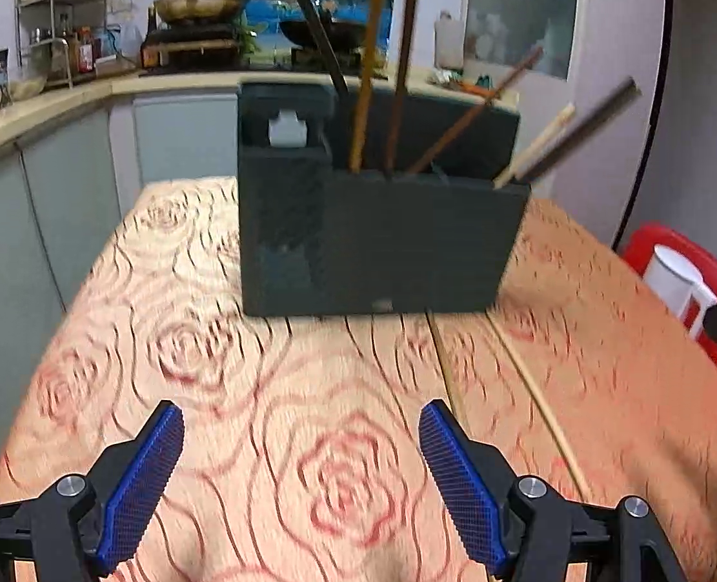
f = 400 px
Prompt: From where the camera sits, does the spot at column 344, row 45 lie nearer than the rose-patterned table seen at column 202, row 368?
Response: no

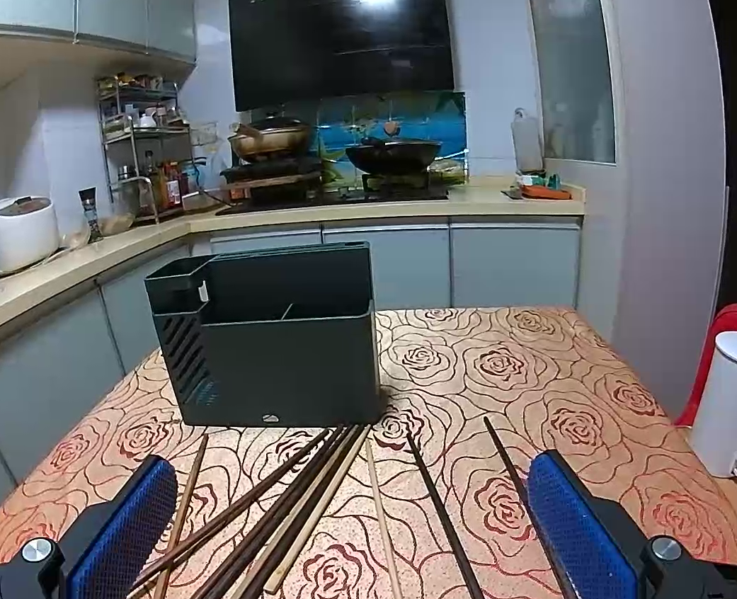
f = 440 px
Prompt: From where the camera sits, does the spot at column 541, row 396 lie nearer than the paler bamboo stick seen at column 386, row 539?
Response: no

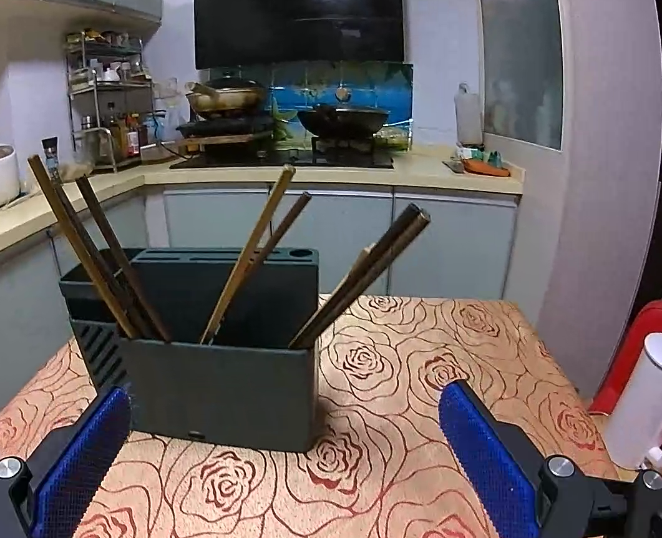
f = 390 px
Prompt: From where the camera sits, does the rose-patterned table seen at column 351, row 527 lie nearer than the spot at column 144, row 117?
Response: yes

